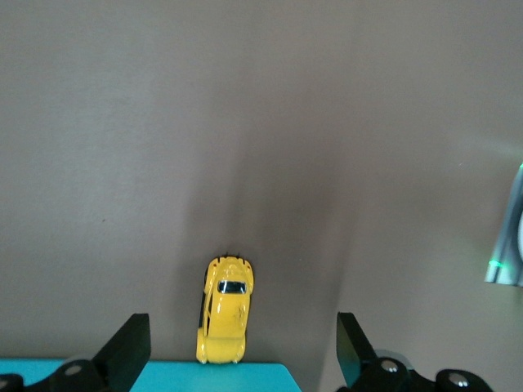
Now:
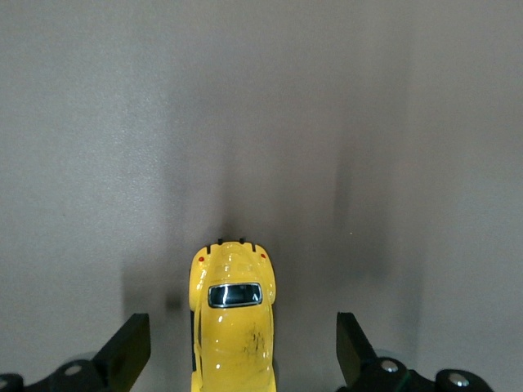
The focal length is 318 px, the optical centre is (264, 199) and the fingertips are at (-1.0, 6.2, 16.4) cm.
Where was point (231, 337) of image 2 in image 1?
[225, 310]
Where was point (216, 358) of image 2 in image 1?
[216, 321]
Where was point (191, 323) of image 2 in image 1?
[203, 300]
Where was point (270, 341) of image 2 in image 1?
[248, 312]
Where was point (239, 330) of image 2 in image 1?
[231, 307]
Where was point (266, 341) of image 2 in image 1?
[244, 315]
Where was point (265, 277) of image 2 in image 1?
[248, 279]
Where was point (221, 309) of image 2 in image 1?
[222, 293]
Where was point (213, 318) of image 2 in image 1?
[217, 298]
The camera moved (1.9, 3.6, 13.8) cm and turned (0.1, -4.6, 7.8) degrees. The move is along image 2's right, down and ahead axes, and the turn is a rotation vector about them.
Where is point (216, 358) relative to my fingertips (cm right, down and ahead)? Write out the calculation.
Same point in image 1: (216, 321)
Lens distortion: small
Corrected for the turn = (216, 321) rotated by (-0.1, 4.6, -7.8) degrees = (259, 324)
Parallax in x = 259 - 216 = 43 px
Pixels from centre = 259 - 264 = -5 px
Depth = (focal length × move right - pixels from centre × move ahead) / parallax = (318 × 1.9 - (-5) × 13.8) / 43 = (604.2 - (-69)) / 43 = 673.2 / 43 = 15.7 cm
Right of the camera = (x - centre x) × depth / focal length = (216 - 264) × 15.7 / 318 = -2.4 cm
Down from the camera = (y - centre y) × depth / focal length = (358 - 199) × 15.7 / 318 = 7.8 cm
From the fingertips = (right, down, depth) - fingertips = (-2.4, 7.8, 15.7) - (-1.0, 6.2, 16.4) = (-1.4, 1.6, -0.7) cm
Is that point where the fingertips would close? maybe
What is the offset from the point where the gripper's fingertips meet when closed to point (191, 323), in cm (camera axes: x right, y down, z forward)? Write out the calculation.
Same point in image 1: (203, 300)
Lens distortion: small
Corrected for the turn = (203, 300) rotated by (-0.1, 4.6, -7.8) degrees = (243, 305)
Parallax in x = 243 - 191 = 52 px
Pixels from centre = 243 - 264 = -21 px
Depth = (focal length × move right - pixels from centre × move ahead) / parallax = (318 × 1.9 - (-21) × 13.8) / 52 = (604.2 - (-289.8)) / 52 = 894 / 52 = 17.2 cm
Right of the camera = (x - centre x) × depth / focal length = (191 - 264) × 17.2 / 318 = -3.9 cm
Down from the camera = (y - centre y) × depth / focal length = (323 - 199) × 17.2 / 318 = 6.7 cm
From the fingertips = (right, down, depth) - fingertips = (-3.9, 6.7, 17.2) - (-1.0, 6.2, 16.4) = (-2.9, 0.5, 0.8) cm
Is that point where the fingertips would close? maybe
